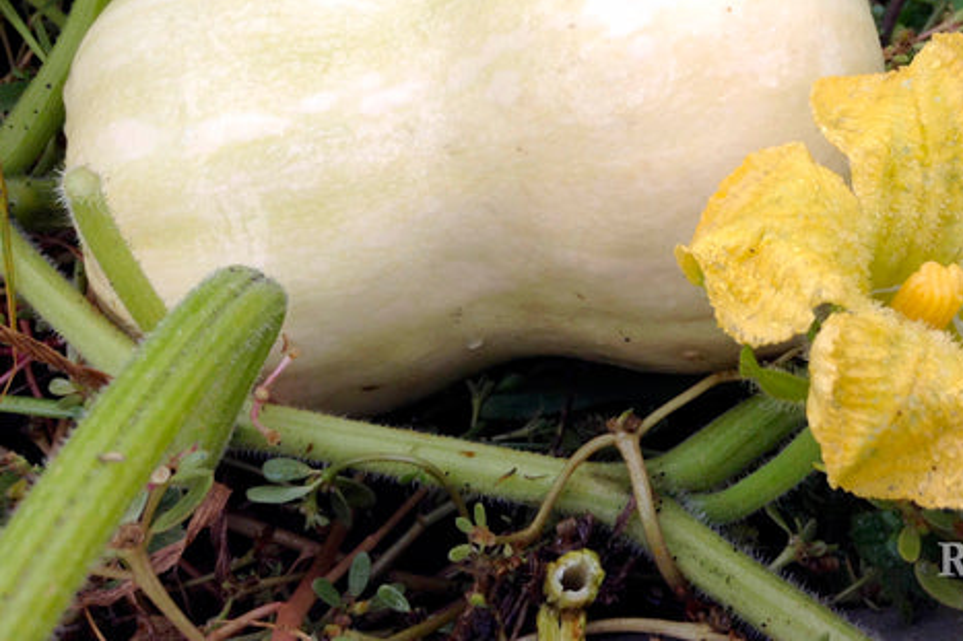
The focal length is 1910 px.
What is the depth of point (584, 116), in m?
0.519
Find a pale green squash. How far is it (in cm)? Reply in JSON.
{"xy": [475, 108], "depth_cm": 53.7}
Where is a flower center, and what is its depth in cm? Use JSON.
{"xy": [933, 293], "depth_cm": 45.7}
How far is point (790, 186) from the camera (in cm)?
46.8
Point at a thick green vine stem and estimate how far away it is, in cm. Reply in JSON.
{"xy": [112, 248], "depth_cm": 50.6}
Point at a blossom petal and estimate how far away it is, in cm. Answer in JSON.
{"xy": [920, 149], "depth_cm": 48.3}
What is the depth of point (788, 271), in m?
0.456
